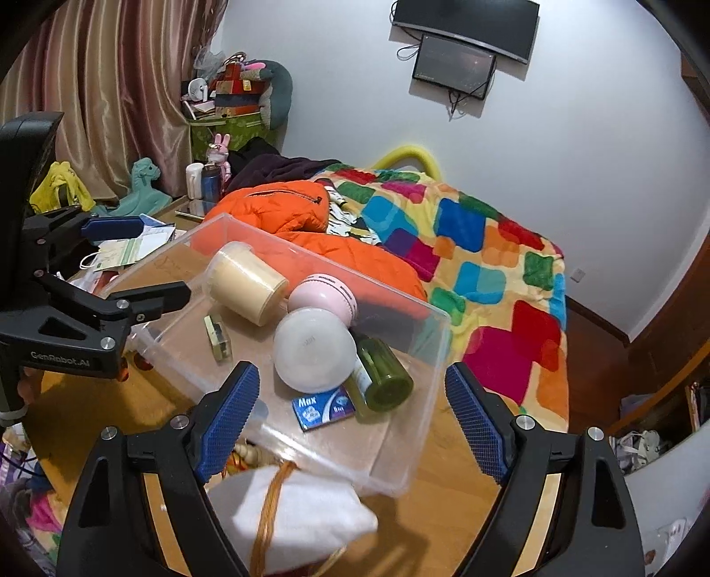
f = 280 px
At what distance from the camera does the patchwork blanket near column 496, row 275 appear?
60.6 centimeters

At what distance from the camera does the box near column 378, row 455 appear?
19.6 centimeters

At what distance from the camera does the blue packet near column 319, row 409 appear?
20.8 centimeters

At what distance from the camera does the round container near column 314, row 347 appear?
20.1 centimeters

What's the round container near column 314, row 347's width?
6.4 centimeters

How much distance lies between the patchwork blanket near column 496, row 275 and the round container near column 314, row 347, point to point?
56.8 centimeters

